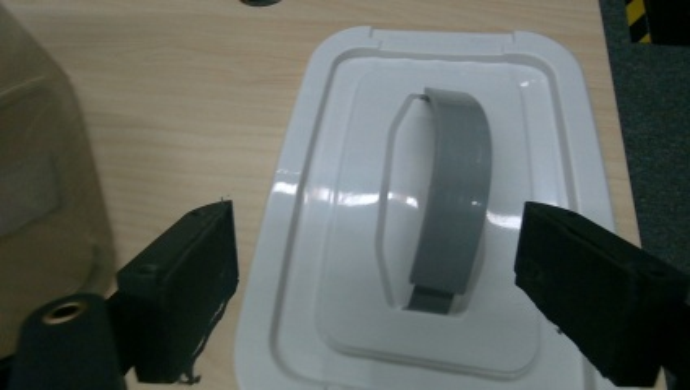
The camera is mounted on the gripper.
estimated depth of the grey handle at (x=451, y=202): 6 inches
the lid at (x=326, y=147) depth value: 8 inches
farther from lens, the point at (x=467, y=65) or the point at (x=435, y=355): the point at (x=467, y=65)
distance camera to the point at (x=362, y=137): 8 inches
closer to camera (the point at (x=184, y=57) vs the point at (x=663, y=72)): the point at (x=184, y=57)
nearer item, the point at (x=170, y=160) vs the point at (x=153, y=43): the point at (x=170, y=160)
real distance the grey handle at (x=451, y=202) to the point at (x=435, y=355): 3 inches
